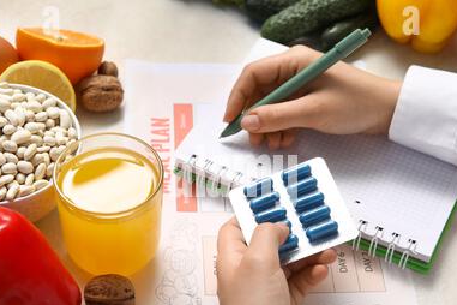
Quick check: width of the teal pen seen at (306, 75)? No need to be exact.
about 0.01 m
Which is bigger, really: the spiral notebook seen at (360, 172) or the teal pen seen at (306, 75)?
the spiral notebook
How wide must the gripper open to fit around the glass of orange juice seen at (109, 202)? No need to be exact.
about 0.07 m
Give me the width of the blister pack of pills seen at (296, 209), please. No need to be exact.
about 0.07 m
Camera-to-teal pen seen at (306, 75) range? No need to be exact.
about 0.83 m
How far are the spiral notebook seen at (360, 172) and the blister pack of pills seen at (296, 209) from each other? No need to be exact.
about 0.08 m
